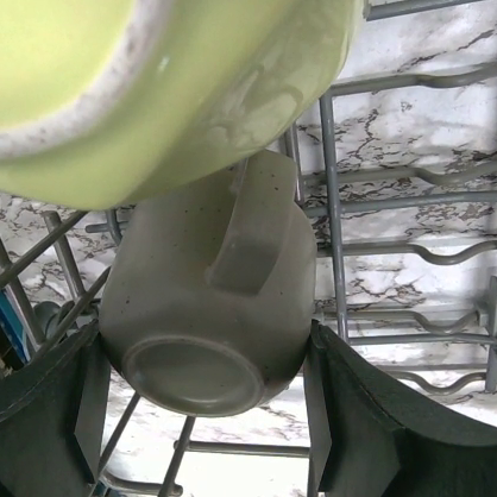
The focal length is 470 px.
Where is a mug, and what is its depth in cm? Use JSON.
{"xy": [206, 307], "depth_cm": 11.7}
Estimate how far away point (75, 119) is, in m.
0.040
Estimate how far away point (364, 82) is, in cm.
14.4
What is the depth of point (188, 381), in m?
0.133
